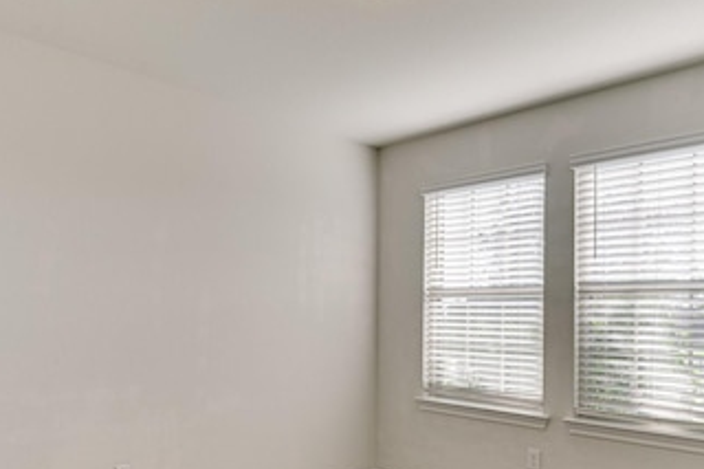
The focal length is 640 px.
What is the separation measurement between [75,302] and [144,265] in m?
0.41

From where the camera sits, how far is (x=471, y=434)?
3997mm

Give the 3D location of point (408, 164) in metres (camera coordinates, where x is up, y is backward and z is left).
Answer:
(0.48, -4.68, -0.40)

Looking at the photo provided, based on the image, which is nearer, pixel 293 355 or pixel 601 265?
pixel 601 265

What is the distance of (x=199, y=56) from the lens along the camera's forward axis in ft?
10.8

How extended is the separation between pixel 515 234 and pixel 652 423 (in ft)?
4.47

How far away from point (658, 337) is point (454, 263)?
1448 mm

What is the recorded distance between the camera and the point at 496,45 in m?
3.10

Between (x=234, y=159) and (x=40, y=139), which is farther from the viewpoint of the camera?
(x=234, y=159)

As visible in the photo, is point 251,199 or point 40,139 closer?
point 40,139

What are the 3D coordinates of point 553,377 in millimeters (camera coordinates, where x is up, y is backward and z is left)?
(-841, -3643, -1173)

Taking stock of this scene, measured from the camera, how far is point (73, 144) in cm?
325

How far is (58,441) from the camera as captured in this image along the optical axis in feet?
9.93

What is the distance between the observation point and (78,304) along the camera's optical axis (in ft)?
10.4

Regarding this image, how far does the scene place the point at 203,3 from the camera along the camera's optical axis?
277 centimetres

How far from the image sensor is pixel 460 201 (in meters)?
4.35

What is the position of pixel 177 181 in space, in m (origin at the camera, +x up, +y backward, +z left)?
(0.27, -3.65, 0.97)

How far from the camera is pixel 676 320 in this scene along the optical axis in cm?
319

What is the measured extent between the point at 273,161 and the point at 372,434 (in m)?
2.09

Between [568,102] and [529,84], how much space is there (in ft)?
1.11

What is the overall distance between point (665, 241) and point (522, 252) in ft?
2.86
